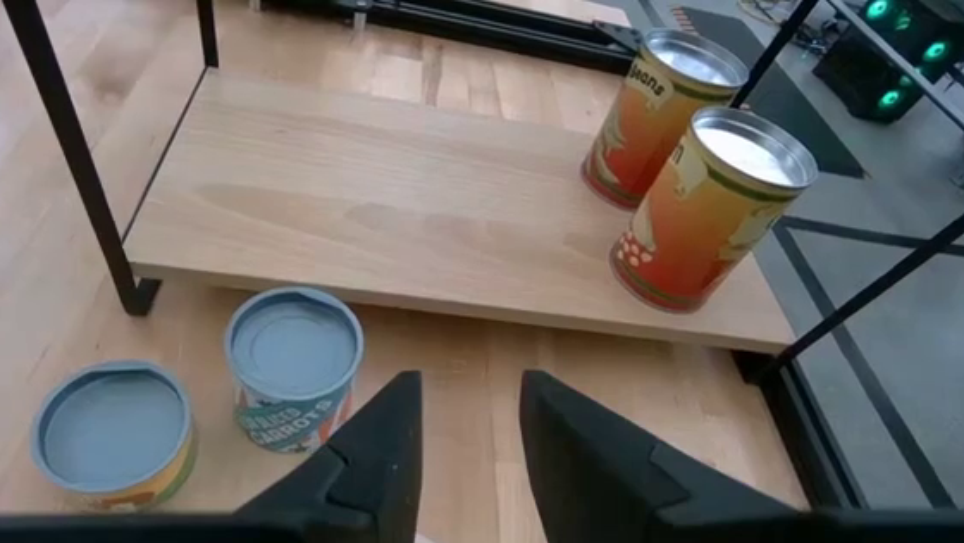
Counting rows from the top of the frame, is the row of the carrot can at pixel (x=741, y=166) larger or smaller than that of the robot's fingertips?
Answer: smaller
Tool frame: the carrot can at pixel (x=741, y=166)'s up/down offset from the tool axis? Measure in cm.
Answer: up 2.6 cm
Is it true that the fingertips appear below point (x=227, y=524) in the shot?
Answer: no
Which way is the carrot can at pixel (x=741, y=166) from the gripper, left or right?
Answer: right
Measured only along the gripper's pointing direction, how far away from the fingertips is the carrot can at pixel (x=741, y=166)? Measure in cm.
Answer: approx. 18.6 cm
